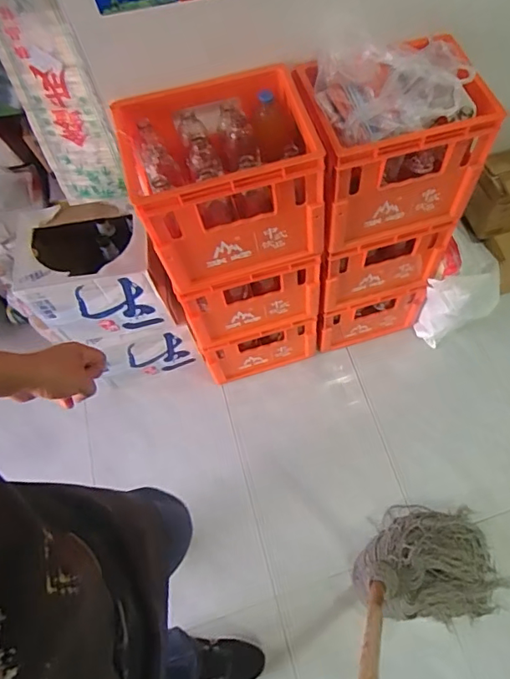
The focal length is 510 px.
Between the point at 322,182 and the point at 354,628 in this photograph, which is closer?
the point at 322,182

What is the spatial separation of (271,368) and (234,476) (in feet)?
1.07

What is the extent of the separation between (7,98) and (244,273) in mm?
826

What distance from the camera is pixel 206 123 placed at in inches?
38.46

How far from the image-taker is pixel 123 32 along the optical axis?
1.03 m

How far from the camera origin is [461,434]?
141.0 cm

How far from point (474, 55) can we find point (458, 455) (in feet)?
3.36

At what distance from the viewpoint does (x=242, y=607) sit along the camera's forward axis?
132.6cm

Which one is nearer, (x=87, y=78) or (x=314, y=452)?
(x=87, y=78)

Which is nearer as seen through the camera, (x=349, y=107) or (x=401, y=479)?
(x=349, y=107)

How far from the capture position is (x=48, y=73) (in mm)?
1158

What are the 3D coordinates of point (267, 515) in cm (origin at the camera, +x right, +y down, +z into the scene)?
(5.2, 48.1, 144.4)

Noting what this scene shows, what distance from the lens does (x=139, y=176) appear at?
95.1 cm

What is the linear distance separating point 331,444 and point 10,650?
122.0 centimetres

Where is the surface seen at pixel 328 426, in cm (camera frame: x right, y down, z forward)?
(23.6, 25.1, 150.4)

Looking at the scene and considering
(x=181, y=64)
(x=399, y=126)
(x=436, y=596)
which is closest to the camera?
(x=399, y=126)

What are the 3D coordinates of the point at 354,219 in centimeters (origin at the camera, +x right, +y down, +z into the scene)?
(20.9, -24.6, 98.5)

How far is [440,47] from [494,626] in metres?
1.31

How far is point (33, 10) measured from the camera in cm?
107.4

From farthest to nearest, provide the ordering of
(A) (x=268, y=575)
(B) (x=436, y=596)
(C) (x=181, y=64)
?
(A) (x=268, y=575) → (B) (x=436, y=596) → (C) (x=181, y=64)

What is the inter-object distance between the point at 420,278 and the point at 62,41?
98.5cm

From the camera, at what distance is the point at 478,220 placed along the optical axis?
4.331ft

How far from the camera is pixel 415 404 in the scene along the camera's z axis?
1.47m
